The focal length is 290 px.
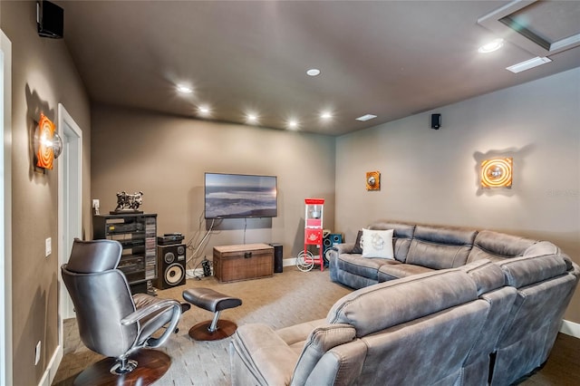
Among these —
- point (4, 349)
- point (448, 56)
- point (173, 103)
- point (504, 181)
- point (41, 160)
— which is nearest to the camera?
point (4, 349)

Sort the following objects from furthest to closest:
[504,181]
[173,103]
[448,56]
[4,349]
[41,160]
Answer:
[173,103]
[504,181]
[448,56]
[41,160]
[4,349]

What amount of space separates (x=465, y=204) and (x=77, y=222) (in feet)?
16.4

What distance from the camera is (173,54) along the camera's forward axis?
2805 mm

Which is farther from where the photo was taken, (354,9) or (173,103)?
(173,103)

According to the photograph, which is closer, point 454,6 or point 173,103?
point 454,6

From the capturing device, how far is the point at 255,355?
1.46 m

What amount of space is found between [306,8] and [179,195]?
3731mm

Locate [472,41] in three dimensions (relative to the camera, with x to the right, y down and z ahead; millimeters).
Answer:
(1592, -1324, 2510)

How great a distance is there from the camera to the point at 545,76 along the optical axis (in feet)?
10.7

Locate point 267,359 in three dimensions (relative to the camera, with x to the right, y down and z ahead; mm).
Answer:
(-108, 810, 1402)

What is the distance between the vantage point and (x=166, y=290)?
427 cm

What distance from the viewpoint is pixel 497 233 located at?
352 cm

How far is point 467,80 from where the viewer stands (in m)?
3.36

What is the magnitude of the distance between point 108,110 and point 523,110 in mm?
5685

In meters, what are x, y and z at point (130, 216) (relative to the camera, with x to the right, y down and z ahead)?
(-2.11, 0.31, 3.82)

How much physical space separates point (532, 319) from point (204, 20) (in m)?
3.26

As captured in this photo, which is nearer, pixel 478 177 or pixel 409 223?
pixel 478 177

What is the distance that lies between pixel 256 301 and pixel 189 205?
2.10m

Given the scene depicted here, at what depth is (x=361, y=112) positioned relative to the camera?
15.4ft

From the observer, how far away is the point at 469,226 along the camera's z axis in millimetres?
4047

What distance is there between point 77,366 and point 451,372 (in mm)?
2856

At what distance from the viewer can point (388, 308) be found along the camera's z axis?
123 centimetres
